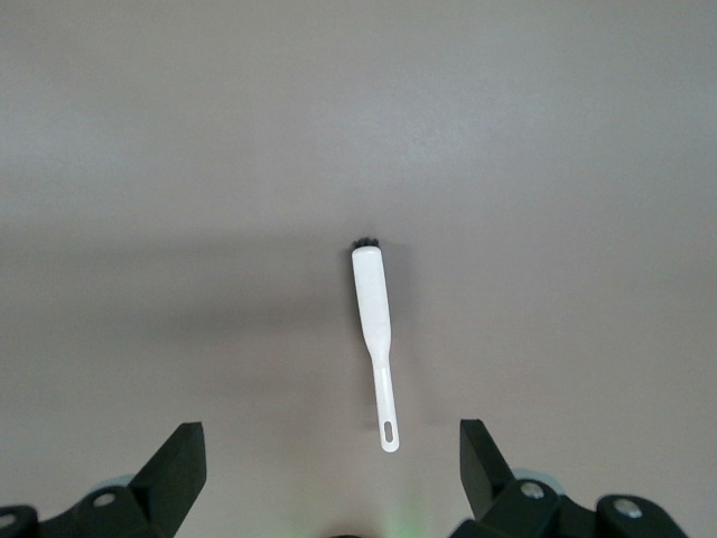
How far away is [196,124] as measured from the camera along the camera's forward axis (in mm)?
567

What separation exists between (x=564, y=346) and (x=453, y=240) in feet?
0.765

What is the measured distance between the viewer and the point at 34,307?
623 mm

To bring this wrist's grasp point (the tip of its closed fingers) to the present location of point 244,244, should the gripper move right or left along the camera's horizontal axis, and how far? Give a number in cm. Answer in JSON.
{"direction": "left", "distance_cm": 15.1}

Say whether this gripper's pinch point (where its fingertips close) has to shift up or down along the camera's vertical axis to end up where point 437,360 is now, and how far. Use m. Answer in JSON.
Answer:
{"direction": "down", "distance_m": 0.073}

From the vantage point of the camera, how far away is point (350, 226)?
1.959 feet

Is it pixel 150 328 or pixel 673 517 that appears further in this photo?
pixel 673 517

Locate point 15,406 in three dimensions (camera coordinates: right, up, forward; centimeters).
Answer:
(-53.0, -20.7, 65.8)

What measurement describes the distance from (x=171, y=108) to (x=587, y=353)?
0.676m

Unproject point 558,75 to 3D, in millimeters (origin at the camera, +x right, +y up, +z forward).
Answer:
(253, 251, 553)

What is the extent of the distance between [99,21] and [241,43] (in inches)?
7.06

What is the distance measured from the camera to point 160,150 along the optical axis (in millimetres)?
575

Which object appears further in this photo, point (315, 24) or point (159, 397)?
point (159, 397)

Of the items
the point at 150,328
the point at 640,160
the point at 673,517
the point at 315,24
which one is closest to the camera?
the point at 315,24

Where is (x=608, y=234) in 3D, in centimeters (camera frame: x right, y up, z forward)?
(34.4, 5.0, 59.9)

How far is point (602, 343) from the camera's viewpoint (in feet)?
2.082

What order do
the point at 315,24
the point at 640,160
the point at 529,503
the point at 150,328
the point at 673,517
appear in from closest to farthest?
the point at 529,503
the point at 315,24
the point at 640,160
the point at 150,328
the point at 673,517

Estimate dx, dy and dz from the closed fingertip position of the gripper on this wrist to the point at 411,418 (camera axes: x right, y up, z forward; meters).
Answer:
(0.088, -0.166, 0.498)

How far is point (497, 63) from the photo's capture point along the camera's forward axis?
1.804 feet

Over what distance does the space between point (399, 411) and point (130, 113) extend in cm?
56.2

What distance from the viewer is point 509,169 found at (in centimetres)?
57.9

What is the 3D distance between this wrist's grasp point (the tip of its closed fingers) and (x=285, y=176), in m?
0.467

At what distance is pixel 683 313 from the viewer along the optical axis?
623mm

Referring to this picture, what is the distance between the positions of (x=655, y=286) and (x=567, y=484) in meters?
0.341

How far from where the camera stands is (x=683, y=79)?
55.3 centimetres

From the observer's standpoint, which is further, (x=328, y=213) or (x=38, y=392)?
(x=38, y=392)

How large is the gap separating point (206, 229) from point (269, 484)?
0.414 meters
